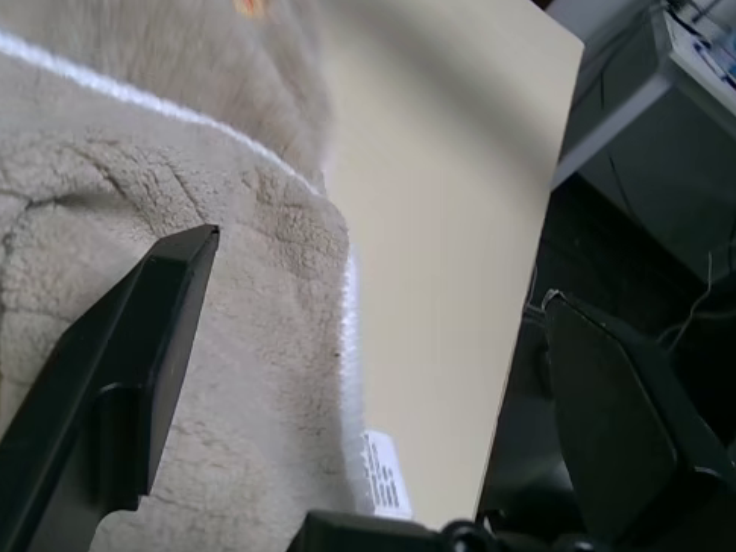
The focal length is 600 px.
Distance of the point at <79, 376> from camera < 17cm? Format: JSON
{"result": true}
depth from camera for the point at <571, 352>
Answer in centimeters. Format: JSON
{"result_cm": 11.7}
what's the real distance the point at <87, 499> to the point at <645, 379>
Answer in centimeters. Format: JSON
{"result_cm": 8.2}
